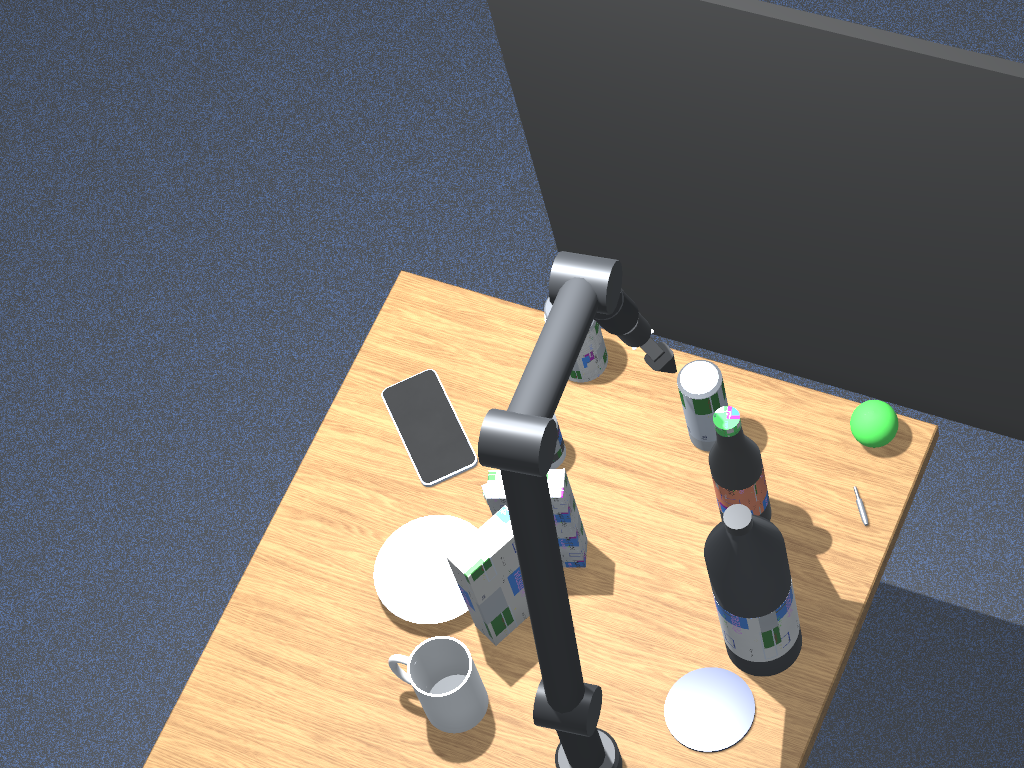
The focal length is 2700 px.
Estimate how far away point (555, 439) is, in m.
2.573
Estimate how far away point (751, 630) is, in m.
2.973
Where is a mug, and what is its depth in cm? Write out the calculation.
Location: (444, 683)
Opposite edges: (419, 645), (477, 723)
Size in the image = √((477 − 419)² + (723 − 645)²) = 97 px
Real size ≈ 11.7 cm
Distance = focal length × real size / size in the image = 2700 × 11.7 / 97 = 325.7 cm
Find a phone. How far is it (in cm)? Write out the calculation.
Location: (429, 428)
Opposite edges: (402, 440), (456, 415)
Size in the image = √((456 − 402)² + (440 − 415)²) = 60 px
Real size ≈ 7.2 cm
Distance = focal length × real size / size in the image = 2700 × 7.2 / 60 = 324.0 cm
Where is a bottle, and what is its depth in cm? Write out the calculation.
Location: (753, 592)
Opposite edges: (714, 599), (791, 580)
Size in the image = √((791 − 714)² + (599 − 580)²) = 79 px
Real size ≈ 8.6 cm
Distance = focal length × real size / size in the image = 2700 × 8.6 / 79 = 293.9 cm
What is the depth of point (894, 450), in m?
3.197
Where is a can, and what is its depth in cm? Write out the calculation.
Location: (701, 400)
Opposite edges: (683, 409), (726, 400)
Size in the image = √((726 − 683)² + (409 − 400)²) = 44 px
Real size ≈ 5.1 cm
Distance = focal length × real size / size in the image = 2700 × 5.1 / 44 = 313.0 cm
